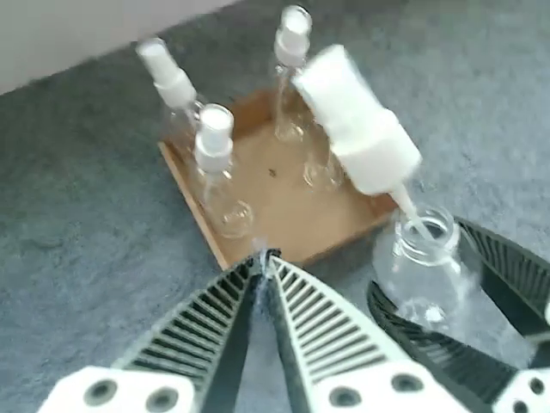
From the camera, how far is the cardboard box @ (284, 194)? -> 36.2cm
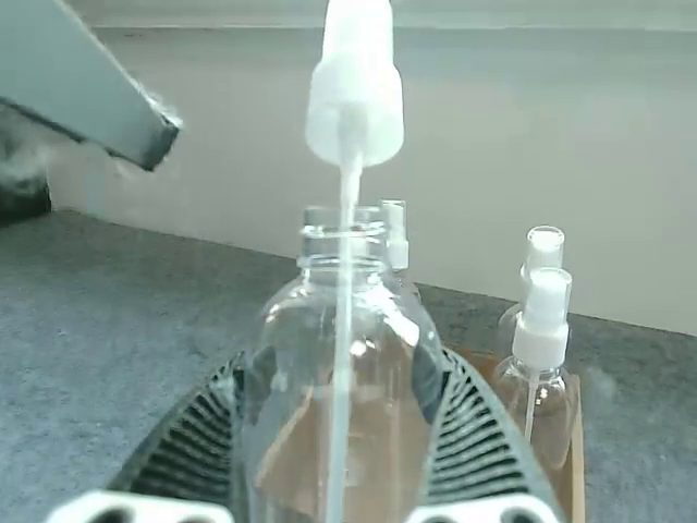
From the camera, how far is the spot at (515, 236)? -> 45.7cm
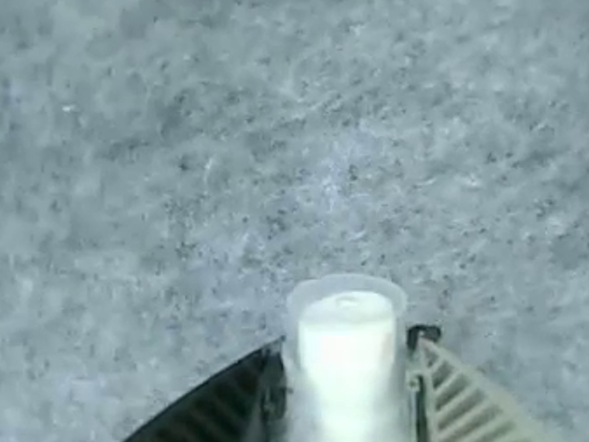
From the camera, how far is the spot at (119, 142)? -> 14.7cm
